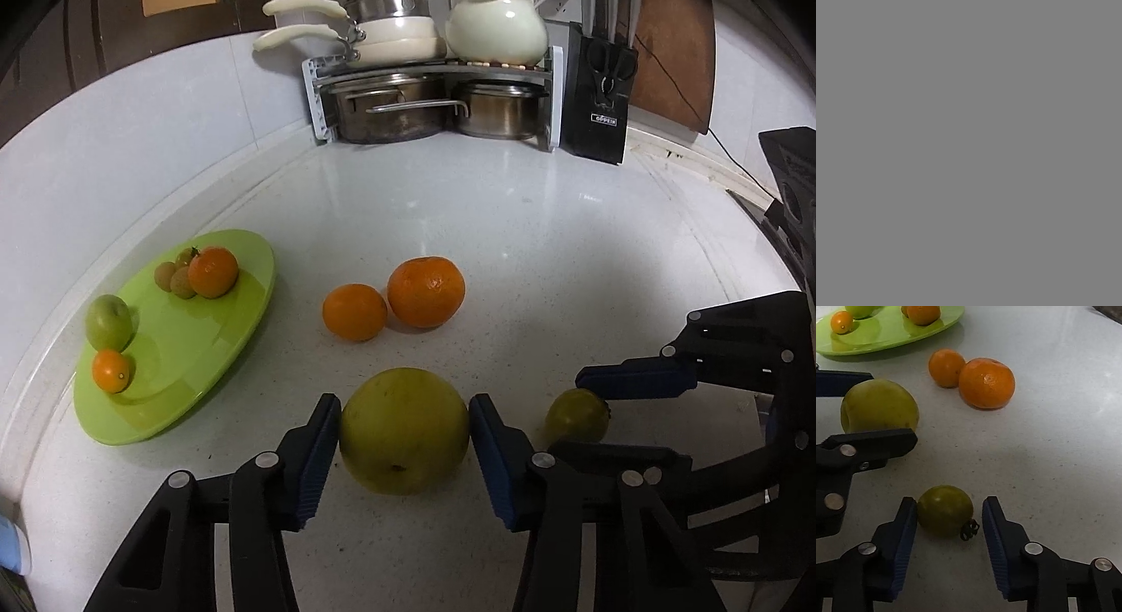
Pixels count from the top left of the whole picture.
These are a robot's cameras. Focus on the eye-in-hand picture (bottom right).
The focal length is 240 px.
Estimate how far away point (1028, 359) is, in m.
0.237
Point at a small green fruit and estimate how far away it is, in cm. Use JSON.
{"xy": [943, 512], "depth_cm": 10.8}
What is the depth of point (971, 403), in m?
0.180
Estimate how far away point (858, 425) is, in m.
0.132
